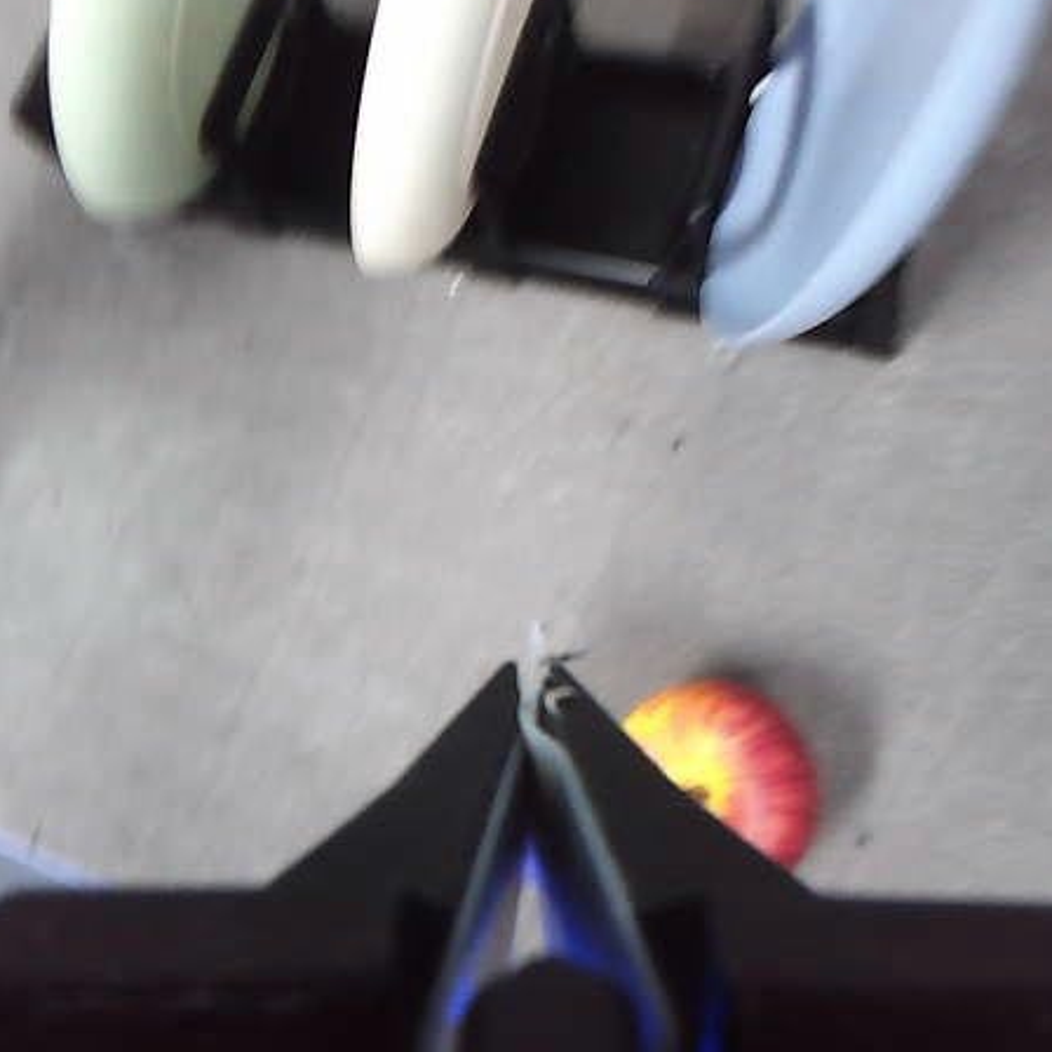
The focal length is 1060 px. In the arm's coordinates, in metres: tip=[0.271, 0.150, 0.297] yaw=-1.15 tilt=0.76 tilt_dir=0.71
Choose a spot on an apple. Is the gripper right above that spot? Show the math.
Apple: at (726, 766)
Spot straight below the gripper: (727, 814)
Gap right in the picture ≈ 0.006 m
Gap up in the picture ≈ 0.011 m
Picture right, in the arm's axes = (cos(yaw), sin(yaw)) = (cos(-1.15), sin(-1.15)) = (0.408, -0.913)
Picture up, in the arm's axes = (-sin(yaw), cos(yaw)) = (0.913, 0.408)
Move = gap right * picture right + gap up * picture up = 0.006 * (0.408, -0.913) + 0.011 * (0.913, 0.408) = (0.012, -0.001) m
Target = tip + move = (0.271, 0.150) + (0.012, -0.001) = (0.283, 0.149) m
Distance to move = sqrt(0.012^2 + (-0.001)^2) = 0.012 m
Lined up (within 0.02 m)? 0.012 < 0.02, so yes
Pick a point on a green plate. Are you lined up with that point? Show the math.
Green plate: at (144, 55)
Spot straight below the gripper: (727, 814)
Gap right in the picture ≈ -0.188 m
Gap up in the picture ≈ 0.262 m
Picture right, in the arm's axes = (cos(yaw), sin(yaw)) = (cos(-1.15), sin(-1.15)) = (0.408, -0.913)
Picture up, in the arm's axes = (-sin(yaw), cos(yaw)) = (0.913, 0.408)
Move = gap right * picture right + gap up * picture up = -0.188 * (0.408, -0.913) + 0.262 * (0.913, 0.408) = (0.163, 0.279) m
Target = tip + move = (0.271, 0.150) + (0.163, 0.279) = (0.434, 0.429) m
Distance to move = sqrt(0.163^2 + 0.279^2) = 0.323 m
Lined up (within 0.02 m)? 0.323 >= 0.02, so no
